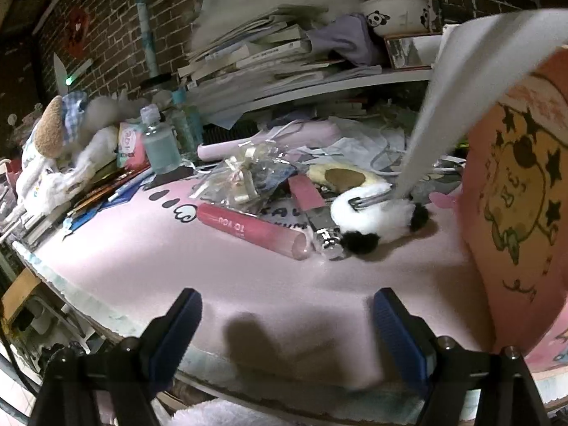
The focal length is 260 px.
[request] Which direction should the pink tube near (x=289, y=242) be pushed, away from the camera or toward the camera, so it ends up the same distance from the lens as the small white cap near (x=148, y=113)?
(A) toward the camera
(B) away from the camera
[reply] (B) away from the camera
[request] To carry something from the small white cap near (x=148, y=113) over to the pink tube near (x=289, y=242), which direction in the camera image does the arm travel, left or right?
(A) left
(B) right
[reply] (B) right
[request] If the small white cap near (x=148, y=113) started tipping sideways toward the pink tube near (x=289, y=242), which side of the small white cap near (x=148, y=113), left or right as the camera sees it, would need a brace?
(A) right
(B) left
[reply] (A) right
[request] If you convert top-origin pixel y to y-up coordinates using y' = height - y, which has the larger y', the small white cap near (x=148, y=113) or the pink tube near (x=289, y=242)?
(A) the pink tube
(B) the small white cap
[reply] (B) the small white cap
